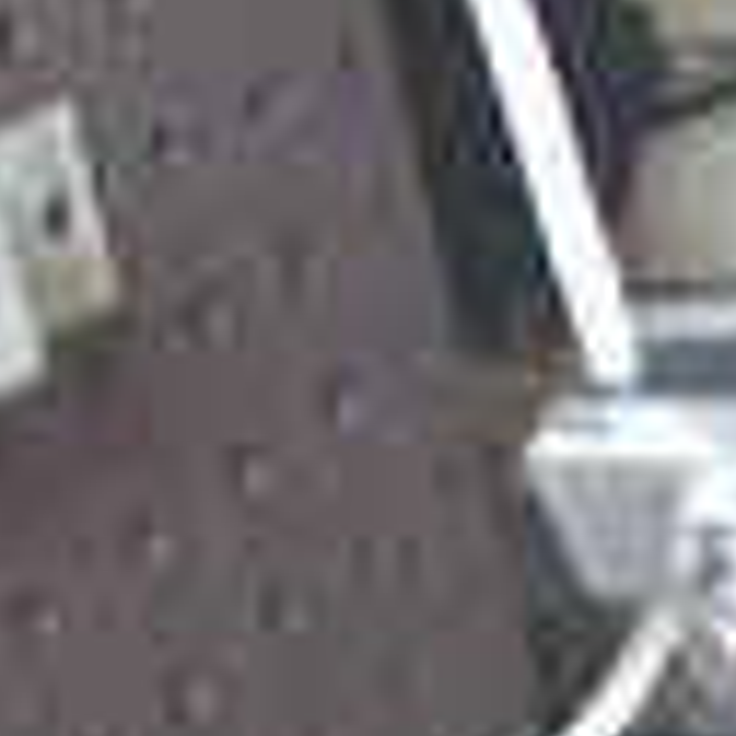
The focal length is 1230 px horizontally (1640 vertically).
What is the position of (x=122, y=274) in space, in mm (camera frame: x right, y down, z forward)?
(-45, -13, 224)

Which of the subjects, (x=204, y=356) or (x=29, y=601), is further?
(x=204, y=356)

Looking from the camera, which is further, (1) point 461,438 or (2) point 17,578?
(1) point 461,438

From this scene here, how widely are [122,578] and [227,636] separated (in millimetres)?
25

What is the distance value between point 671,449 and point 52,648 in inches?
5.15

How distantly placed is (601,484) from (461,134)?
0.683 m

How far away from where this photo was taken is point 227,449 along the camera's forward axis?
0.238 metres

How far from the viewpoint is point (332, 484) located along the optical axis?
0.254 meters

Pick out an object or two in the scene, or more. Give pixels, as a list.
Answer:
- cable (531, 110)

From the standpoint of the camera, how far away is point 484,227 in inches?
33.52

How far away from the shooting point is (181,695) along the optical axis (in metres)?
0.233

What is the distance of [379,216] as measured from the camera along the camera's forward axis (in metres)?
0.266

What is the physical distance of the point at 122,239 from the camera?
0.734ft

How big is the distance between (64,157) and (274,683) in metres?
0.090

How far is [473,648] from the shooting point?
0.280 metres

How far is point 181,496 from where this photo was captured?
232 millimetres

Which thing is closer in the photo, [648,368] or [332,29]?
[648,368]

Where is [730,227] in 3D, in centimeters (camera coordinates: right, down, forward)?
(31.5, -9.3, 103.5)
